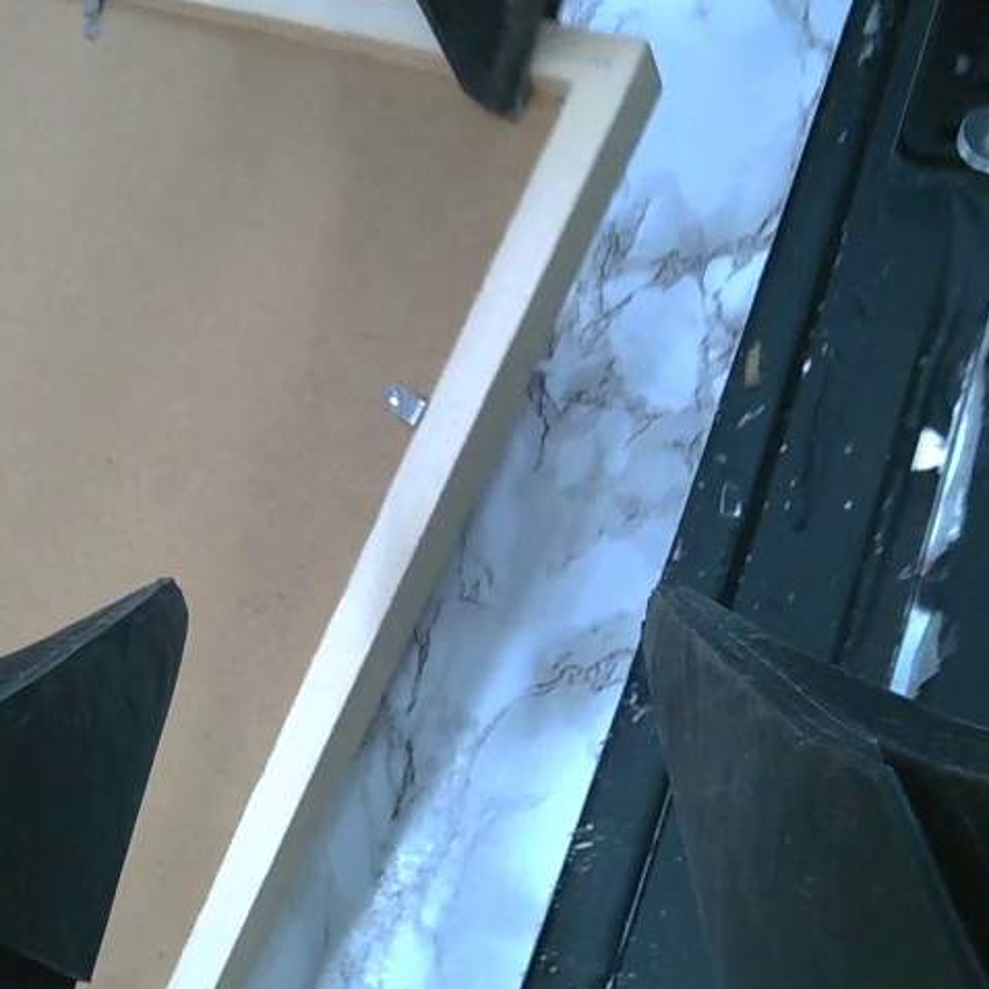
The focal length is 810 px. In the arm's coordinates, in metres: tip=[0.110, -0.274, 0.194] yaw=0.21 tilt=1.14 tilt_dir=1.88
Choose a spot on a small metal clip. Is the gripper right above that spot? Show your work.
Small metal clip: at (408, 404)
Going straight down, the gripper lands at: (534, 667)
Gap right in the picture ≈ -0.017 m
Gap up in the picture ≈ 0.064 m
Picture right, in the arm's axes = (cos(yaw), sin(yaw)) = (cos(0.21), sin(0.21)) = (0.978, 0.208)
Picture up, in the arm's axes = (-sin(yaw), cos(yaw)) = (-0.208, 0.978)
Move = gap right × picture right + gap up × picture up = -0.017 × (0.978, 0.208) + 0.064 × (-0.208, 0.978) = (-0.030, 0.059) m
Target = tip + move = (0.110, -0.274) + (-0.030, 0.059) = (0.080, -0.215) m
Distance to move = √((-0.030)² + 0.059²) = 0.066 m
Lined up (within 0.02 m)? 0.066 ≥ 0.02, so no
